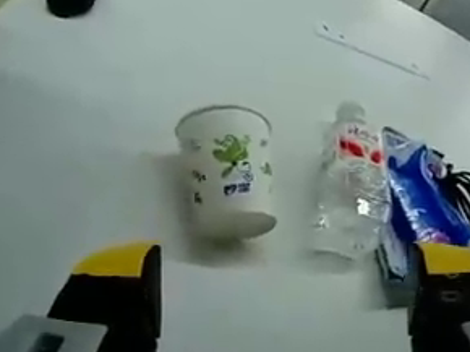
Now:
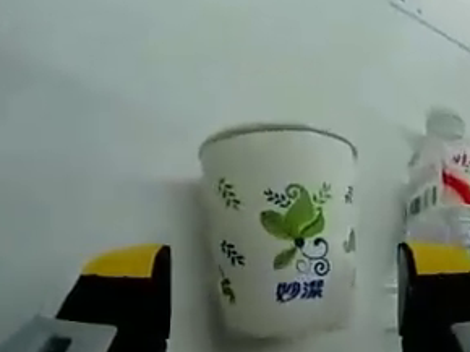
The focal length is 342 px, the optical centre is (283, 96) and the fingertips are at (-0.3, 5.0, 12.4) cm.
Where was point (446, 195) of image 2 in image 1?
[343, 155]
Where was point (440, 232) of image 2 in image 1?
[342, 183]
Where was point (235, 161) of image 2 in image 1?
[197, 127]
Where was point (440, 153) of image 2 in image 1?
[340, 129]
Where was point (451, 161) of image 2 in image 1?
[346, 132]
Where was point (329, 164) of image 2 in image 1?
[252, 127]
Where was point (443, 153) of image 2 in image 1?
[342, 129]
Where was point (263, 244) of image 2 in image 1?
[215, 166]
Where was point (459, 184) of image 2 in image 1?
[353, 146]
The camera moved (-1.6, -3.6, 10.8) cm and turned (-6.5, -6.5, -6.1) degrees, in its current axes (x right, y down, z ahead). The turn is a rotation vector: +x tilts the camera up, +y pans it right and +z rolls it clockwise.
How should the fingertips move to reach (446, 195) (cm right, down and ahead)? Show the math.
In image 1: (343, 155)
Lens distortion: too large to triangulate
Estimated depth: about 18.3 cm
Right of the camera: about 9.8 cm
Down from the camera: about 6.0 cm
Offset = (right, down, depth) - fingertips = (9.8, 6.0, 18.3) - (-0.3, 5.0, 12.4) = (10.1, 1.0, 5.9) cm
Would closing now pinch that exact spot? no
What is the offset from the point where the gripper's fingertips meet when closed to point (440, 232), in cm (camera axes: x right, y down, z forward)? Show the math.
In image 1: (342, 183)
Lens distortion: too large to triangulate
Estimated depth: about 17.2 cm
Right of the camera: about 9.0 cm
Down from the camera: about 7.9 cm
Offset = (right, down, depth) - fingertips = (9.0, 7.9, 17.2) - (-0.3, 5.0, 12.4) = (9.3, 2.9, 4.8) cm
Would closing now pinch that exact spot? no
